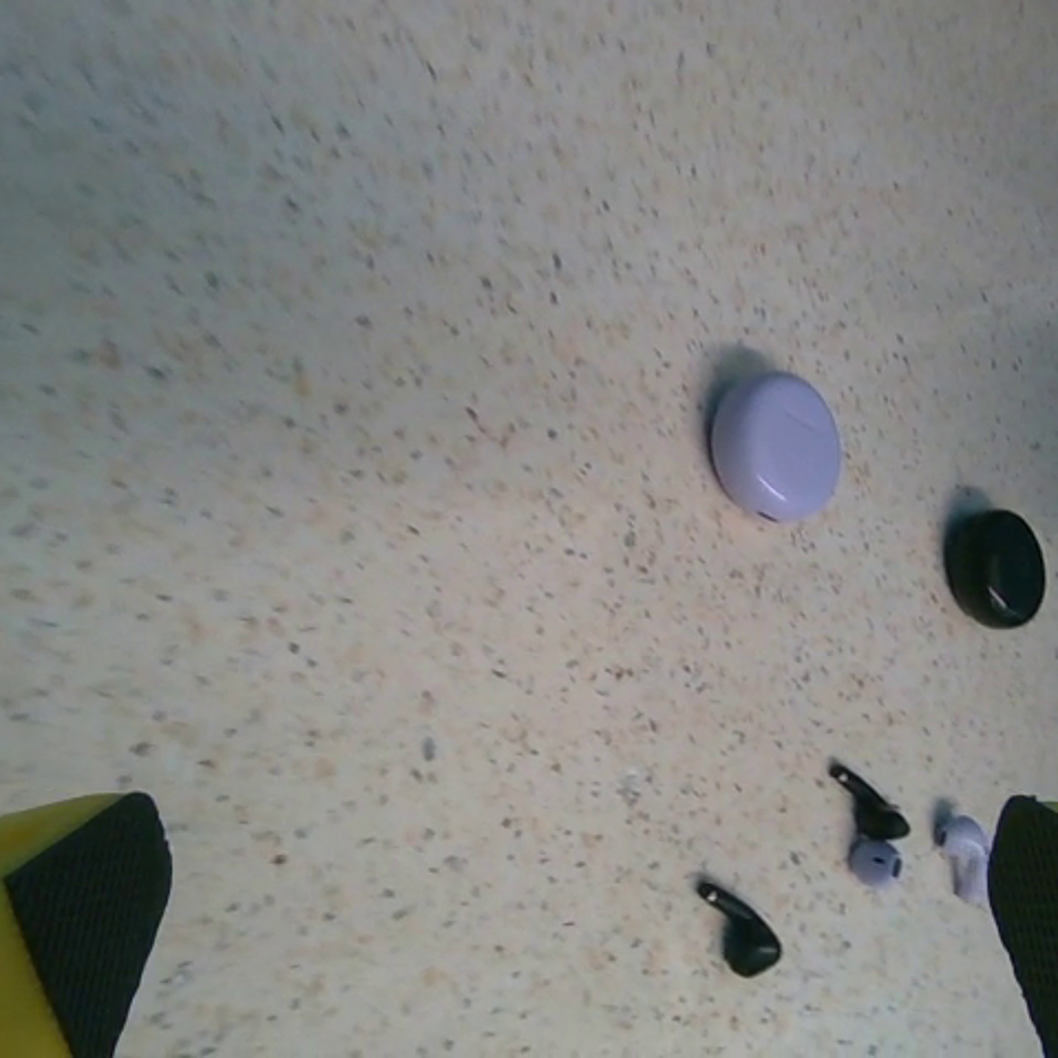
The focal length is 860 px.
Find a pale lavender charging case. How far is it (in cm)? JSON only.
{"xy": [774, 427], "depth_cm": 26.8}
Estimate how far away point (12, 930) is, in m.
0.072
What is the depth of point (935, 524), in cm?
34.6
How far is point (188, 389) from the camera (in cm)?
18.8
